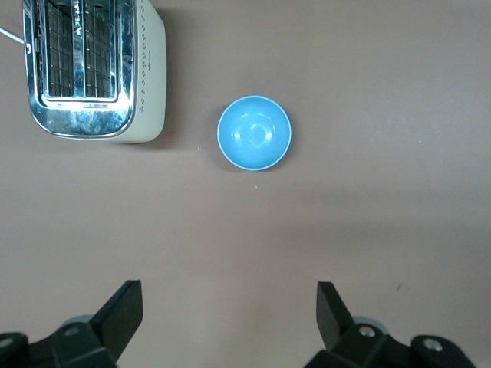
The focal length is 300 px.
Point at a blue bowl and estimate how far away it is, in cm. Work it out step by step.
Position in the image: (255, 128)
Opposite edges: (217, 133), (291, 133)
Size in the image = 291 - 217 = 74 px
Real size ~ 13.7 cm
Depth = focal length * real size / size in the image = 300 * 13.7 / 74 = 55.5 cm
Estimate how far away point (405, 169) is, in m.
0.59
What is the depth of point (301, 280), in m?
0.60
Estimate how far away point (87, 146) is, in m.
0.58
